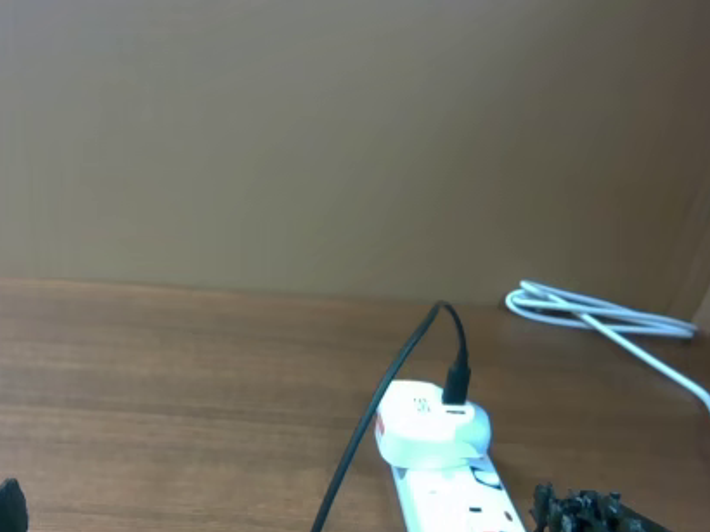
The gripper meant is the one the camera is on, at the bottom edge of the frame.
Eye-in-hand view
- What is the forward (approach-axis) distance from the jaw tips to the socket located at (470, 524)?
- 16.5 centimeters.
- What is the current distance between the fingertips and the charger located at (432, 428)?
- 26.9 centimeters.
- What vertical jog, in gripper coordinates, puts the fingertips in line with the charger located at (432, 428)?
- 14.0 centimeters down.
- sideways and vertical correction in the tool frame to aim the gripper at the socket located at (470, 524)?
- 9.5 centimeters to the right; 16.8 centimeters down.
